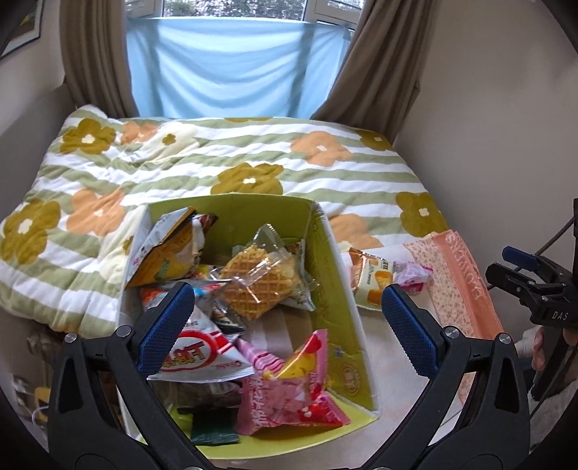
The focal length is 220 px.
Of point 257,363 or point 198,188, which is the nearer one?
point 257,363

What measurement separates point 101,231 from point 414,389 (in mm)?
887

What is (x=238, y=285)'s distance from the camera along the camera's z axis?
24.9 centimetres

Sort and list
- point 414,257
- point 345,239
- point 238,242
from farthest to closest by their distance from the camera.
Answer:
1. point 345,239
2. point 414,257
3. point 238,242

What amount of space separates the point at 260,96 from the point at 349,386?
1448mm

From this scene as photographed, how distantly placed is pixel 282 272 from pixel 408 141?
1369mm

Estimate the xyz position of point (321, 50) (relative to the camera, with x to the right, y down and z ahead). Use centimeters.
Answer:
(21.1, -107.8, 107.5)

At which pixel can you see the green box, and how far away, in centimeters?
[325, 275], 28.4 centimeters

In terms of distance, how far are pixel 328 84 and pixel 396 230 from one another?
3.609 ft

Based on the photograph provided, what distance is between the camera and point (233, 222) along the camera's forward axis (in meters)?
0.324

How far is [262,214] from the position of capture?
0.326m

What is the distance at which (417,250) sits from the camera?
460 mm

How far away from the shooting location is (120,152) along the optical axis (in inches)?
27.92

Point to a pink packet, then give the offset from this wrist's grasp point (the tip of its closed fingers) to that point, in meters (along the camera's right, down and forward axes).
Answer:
(289, 394), offset (0.002, 0.120, 0.026)

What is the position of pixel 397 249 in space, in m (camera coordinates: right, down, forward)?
(0.249, 0.061, 0.459)

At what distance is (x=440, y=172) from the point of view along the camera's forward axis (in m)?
0.986

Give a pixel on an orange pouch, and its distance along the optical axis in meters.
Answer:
(169, 253), 0.209 meters

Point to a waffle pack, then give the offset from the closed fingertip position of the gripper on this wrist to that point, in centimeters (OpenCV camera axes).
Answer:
(259, 286), offset (-3.3, 4.0, 12.3)

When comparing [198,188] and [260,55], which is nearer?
[198,188]

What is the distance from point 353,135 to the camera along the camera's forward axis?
114.9 centimetres

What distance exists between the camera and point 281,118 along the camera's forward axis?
1068mm
